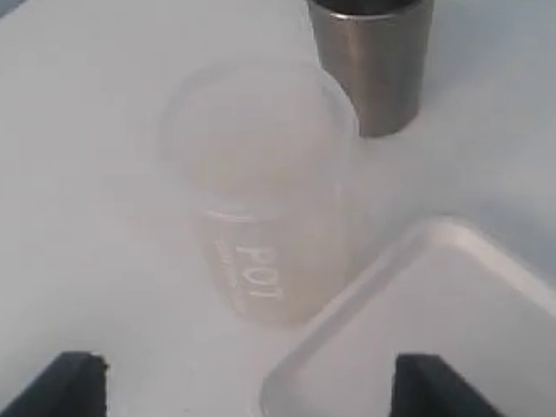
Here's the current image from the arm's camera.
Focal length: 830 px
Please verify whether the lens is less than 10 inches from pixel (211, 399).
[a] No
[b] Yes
[a] No
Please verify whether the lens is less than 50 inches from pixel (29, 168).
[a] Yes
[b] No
[a] Yes
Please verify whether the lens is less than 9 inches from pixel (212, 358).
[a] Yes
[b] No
[b] No
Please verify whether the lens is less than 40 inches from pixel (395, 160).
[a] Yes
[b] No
[a] Yes
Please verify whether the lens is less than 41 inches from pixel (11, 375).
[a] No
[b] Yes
[b] Yes
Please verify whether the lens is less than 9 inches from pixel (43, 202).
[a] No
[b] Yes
[a] No
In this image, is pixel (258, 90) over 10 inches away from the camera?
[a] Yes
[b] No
[a] Yes
